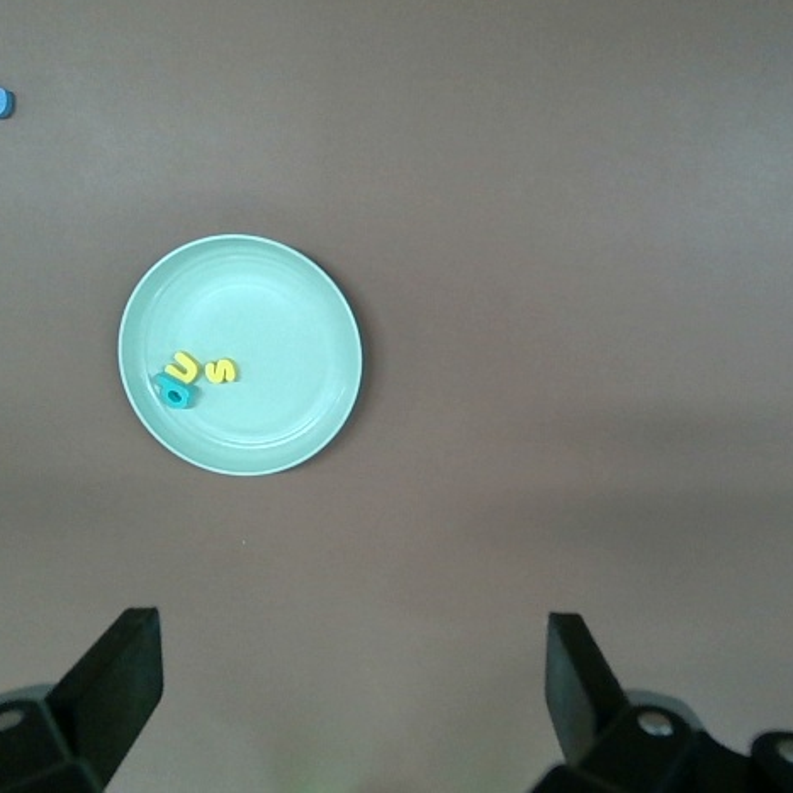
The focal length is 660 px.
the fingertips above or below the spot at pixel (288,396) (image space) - Below.
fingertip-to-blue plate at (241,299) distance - 42.4cm.
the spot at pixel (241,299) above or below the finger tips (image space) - Above.
